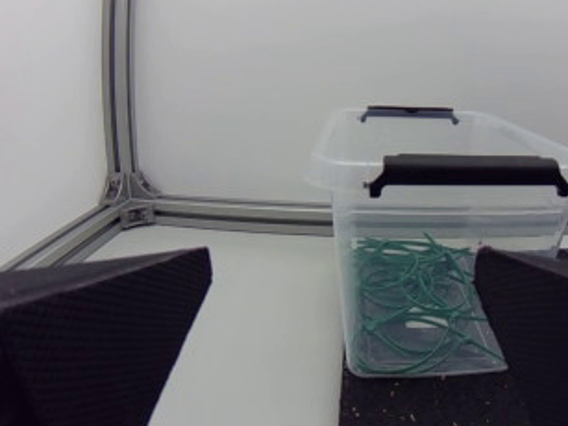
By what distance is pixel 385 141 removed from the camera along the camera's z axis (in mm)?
484

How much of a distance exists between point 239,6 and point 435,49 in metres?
0.297

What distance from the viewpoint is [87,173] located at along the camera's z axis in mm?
596

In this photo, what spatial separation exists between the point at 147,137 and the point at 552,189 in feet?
1.973

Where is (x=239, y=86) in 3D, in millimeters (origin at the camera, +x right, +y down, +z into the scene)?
(-69, -187, 606)

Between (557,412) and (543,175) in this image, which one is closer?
(557,412)

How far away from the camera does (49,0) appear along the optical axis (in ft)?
1.448

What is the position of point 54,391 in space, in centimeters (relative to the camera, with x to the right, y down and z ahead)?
(-3.6, 2.9, 5.4)

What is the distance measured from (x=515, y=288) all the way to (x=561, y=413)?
3.1 centimetres

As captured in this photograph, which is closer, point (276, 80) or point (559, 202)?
point (559, 202)

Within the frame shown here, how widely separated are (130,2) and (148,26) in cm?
5.1

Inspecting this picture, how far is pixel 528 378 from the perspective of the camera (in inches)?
3.00

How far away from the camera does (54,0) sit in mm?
452

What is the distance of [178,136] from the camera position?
650mm

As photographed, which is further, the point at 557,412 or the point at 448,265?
the point at 448,265

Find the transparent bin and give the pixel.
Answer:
(450, 250)

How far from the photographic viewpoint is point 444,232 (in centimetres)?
23.9

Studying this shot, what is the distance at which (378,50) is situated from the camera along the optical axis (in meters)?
0.554
